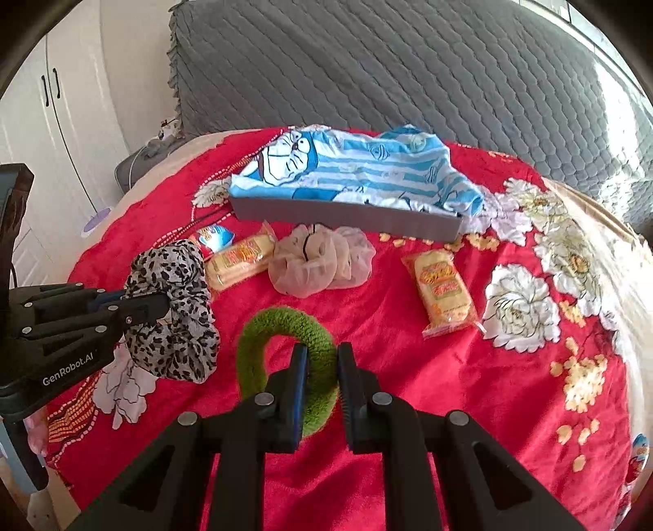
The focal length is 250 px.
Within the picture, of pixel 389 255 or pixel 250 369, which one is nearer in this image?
pixel 250 369

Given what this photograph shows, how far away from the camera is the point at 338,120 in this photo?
22.58 inches

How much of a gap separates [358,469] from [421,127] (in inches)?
27.61

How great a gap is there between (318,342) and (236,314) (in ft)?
0.481

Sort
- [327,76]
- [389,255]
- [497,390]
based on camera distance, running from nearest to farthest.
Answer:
1. [497,390]
2. [389,255]
3. [327,76]

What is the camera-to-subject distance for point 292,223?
313mm

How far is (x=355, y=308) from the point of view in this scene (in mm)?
221

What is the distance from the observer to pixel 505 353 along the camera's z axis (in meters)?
0.170

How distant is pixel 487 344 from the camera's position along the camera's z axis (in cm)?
18.1

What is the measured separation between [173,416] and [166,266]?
135 mm

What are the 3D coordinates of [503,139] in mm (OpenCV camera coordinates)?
(488, -395, 462)

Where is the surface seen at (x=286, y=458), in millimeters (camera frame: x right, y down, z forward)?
(-26, 120, 144)

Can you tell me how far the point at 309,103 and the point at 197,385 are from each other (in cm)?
69.7

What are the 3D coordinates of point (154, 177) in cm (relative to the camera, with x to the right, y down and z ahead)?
(-42.7, -27.1, 48.1)

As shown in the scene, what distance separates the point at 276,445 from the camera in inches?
2.39

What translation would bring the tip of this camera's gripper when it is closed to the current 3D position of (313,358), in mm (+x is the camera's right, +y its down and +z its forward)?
(-6, -4, -22)

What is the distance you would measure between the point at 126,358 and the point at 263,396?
230 millimetres

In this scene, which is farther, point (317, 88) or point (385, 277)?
point (317, 88)

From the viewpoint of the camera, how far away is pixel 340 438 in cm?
14.7

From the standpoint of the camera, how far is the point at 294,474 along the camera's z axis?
5.29 inches

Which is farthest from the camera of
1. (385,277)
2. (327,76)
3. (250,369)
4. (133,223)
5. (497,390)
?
(327,76)

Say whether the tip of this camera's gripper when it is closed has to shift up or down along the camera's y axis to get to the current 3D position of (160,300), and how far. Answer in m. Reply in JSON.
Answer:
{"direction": "up", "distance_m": 0.027}

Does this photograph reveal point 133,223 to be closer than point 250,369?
No

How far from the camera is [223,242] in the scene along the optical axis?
274 millimetres

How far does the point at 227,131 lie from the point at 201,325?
73.9cm

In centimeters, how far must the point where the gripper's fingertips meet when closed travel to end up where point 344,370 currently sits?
3.9

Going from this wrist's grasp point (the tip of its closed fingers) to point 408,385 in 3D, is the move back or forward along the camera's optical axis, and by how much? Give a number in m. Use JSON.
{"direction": "forward", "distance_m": 0.035}
